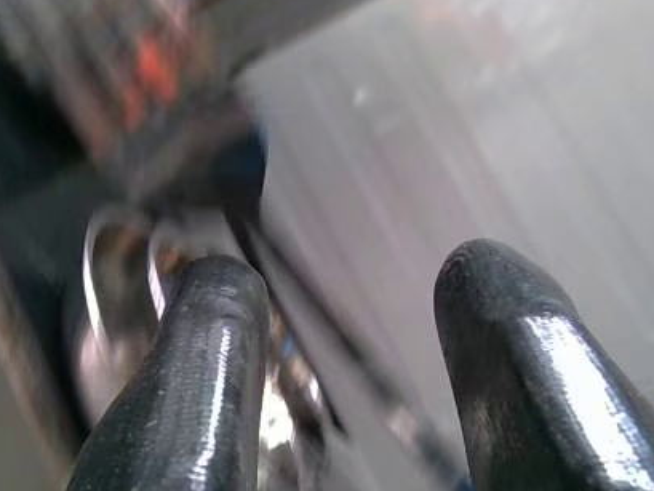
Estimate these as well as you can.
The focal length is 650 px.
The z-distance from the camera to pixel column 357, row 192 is 643 millimetres.
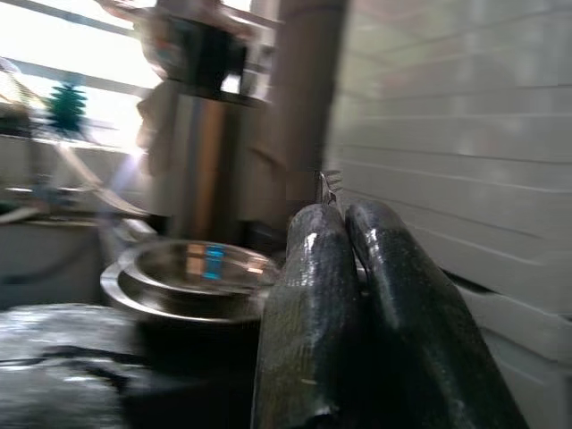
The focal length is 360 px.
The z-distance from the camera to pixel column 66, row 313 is 258 millimetres.
